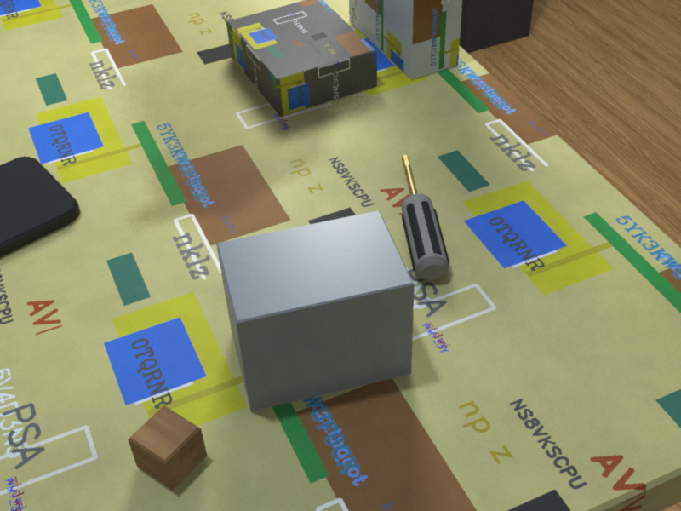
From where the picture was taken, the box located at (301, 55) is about 57.2 cm away.
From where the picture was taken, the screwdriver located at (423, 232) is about 46.2 cm away.
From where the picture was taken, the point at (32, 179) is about 52.0 cm away.
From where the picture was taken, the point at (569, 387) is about 40.9 cm away.
